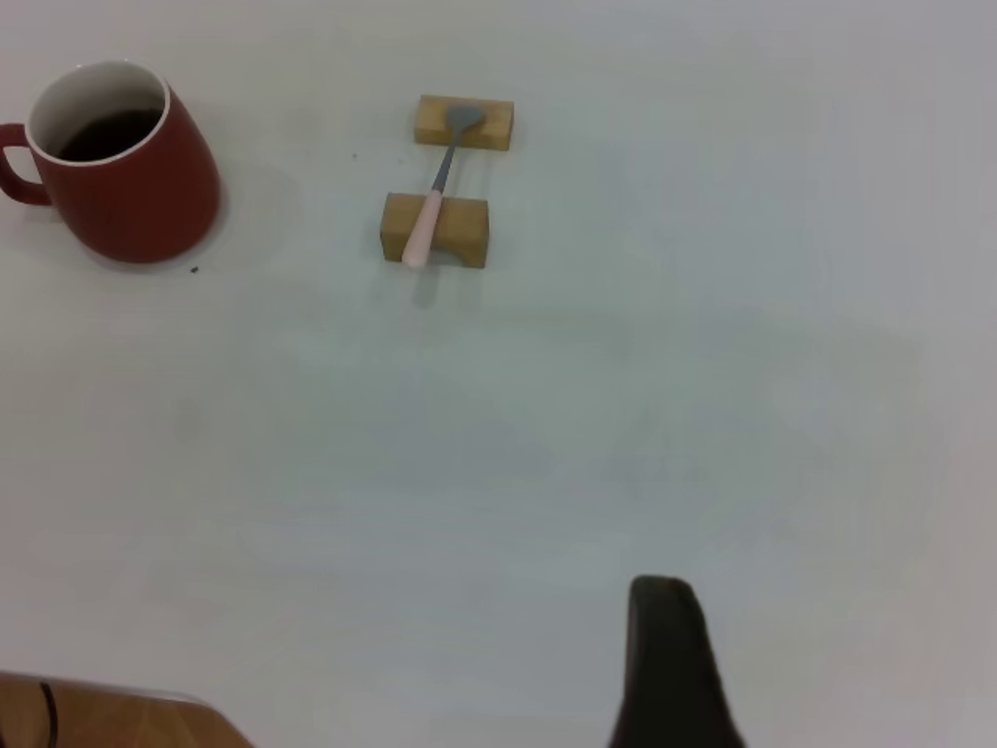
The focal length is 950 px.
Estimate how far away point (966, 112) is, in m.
0.627
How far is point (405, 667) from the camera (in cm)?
45.8
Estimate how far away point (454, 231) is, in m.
0.549
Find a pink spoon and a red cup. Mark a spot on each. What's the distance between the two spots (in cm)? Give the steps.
Pink spoon: at (432, 204), depth ≈ 54.4 cm
Red cup: at (133, 178), depth ≈ 51.5 cm
Difference across the image ≈ 15.9 cm
Depth difference = 54.4 - 51.5 = 2.9 cm
Total distance = √(difference across the image² + depth difference²) = √(15.9² + 2.9²) = 16.2 cm
